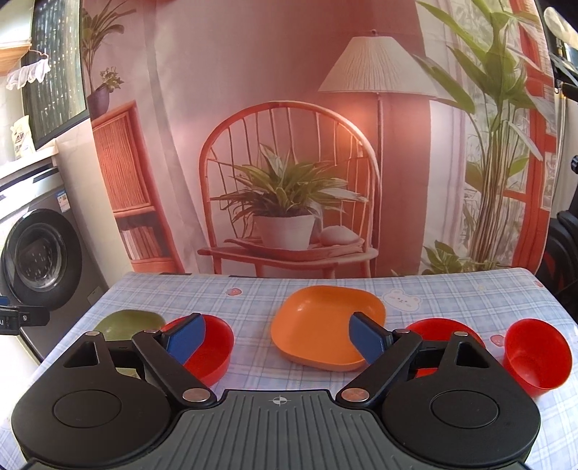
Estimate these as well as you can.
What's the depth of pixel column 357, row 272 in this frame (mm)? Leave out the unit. 649
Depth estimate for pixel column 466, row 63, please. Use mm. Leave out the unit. 341
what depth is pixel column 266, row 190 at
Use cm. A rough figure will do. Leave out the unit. 59
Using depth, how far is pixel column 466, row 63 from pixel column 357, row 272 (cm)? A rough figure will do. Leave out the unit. 57
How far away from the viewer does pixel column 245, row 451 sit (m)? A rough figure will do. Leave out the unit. 0.04
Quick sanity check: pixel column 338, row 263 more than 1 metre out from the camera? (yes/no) No
